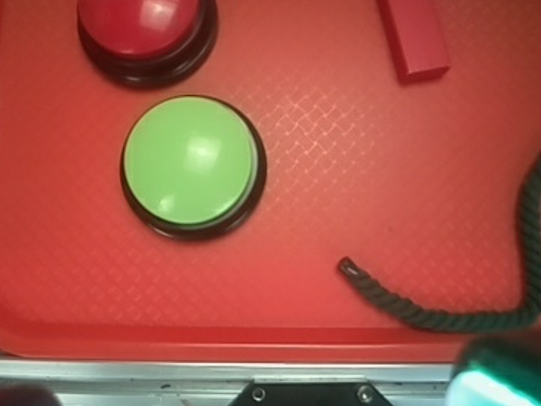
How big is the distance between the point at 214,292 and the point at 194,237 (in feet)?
0.116

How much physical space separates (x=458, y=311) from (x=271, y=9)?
224mm

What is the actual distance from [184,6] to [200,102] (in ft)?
0.197

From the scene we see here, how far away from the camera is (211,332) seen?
11.41 inches

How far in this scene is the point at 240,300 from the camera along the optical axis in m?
0.295

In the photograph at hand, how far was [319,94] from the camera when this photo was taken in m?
0.313

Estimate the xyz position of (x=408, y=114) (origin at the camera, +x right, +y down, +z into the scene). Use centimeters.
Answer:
(8.7, -5.6, 31.2)

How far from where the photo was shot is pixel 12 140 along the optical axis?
30.8cm

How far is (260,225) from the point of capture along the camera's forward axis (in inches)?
11.87

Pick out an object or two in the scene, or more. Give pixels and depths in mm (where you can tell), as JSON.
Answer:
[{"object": "rope", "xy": [532, 265]}, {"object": "red button", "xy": [143, 6], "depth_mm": 286}, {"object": "tray", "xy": [288, 307], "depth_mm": 295}, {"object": "red block", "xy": [406, 9], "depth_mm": 308}, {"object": "green button", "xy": [191, 163], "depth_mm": 271}]

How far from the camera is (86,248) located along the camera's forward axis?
0.299 meters

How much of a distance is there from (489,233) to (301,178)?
122 mm

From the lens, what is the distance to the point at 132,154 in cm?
27.3

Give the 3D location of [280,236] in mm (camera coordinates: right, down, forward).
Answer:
(6, 20, 301)

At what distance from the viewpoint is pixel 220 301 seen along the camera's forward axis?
29.5 cm
